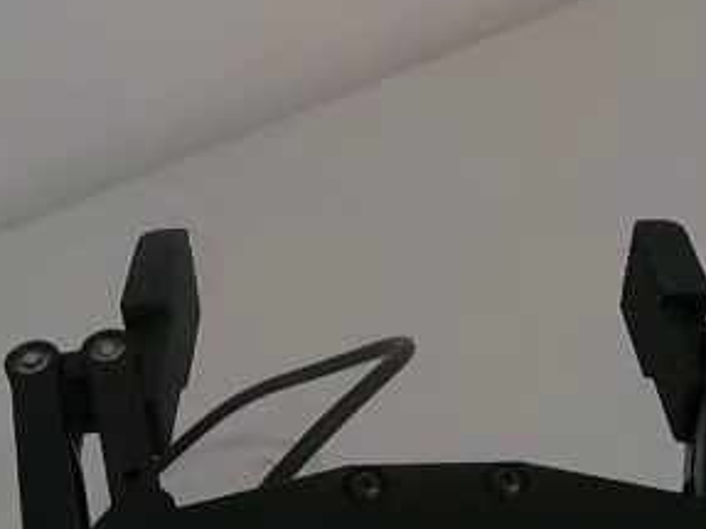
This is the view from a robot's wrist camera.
how far away is the surface at <220, 380> from the camera in this shot
[inches] Answer: 15.3 inches.
How far into the scene is the surface at <559, 421>, counting from the camera, in inches? Answer: 12.8 inches.
The surface at <286, 335> is how far from the camera, in inches? Answer: 15.8 inches.
I'm trying to figure out if the surface at <372, 175> or the surface at <281, 330> is closer to the camera. Which? Answer: The surface at <281, 330>.
